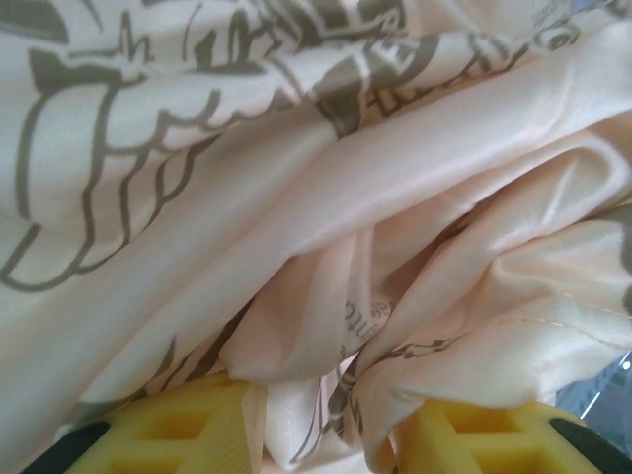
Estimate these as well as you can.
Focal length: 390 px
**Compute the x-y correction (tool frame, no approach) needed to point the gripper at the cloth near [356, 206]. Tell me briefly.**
The move is 0.5 cm right and 4.7 cm up.

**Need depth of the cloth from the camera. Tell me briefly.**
Somewhere near 6.9 cm.

